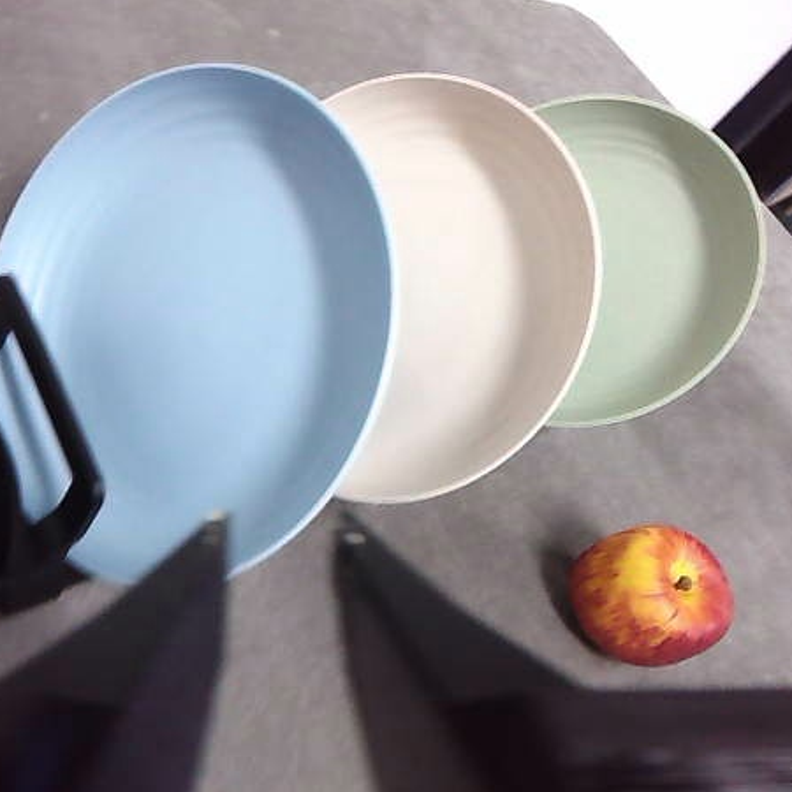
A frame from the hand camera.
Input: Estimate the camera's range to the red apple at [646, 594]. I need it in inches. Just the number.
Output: 16.0
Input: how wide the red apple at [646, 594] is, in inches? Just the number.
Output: 3.0
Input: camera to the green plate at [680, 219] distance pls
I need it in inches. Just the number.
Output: 18.8
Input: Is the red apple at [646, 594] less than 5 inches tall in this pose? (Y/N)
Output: Y
